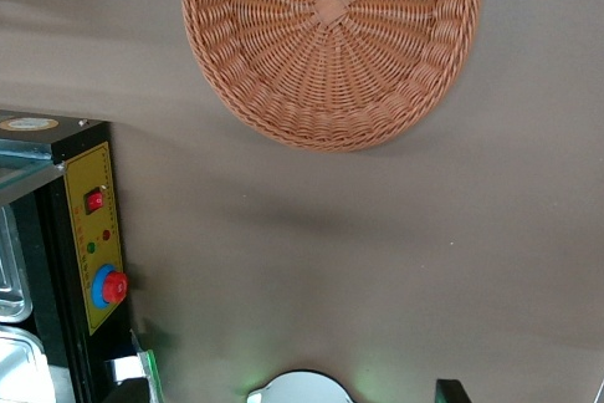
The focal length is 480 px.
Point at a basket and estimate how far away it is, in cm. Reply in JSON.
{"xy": [329, 31], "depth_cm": 52.2}
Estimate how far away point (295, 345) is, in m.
0.72
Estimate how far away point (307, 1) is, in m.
0.51
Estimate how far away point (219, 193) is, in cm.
63.2
